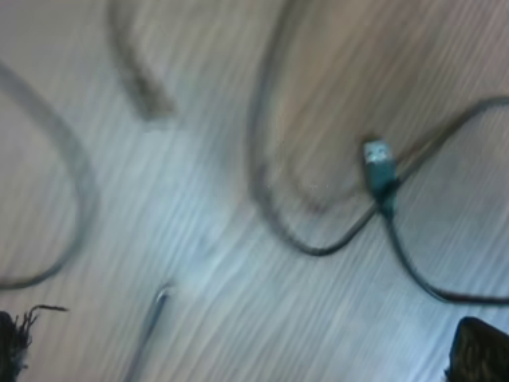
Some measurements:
How big is the gap between the gripper tips and the plug at (378,161)?
~20.5 cm.
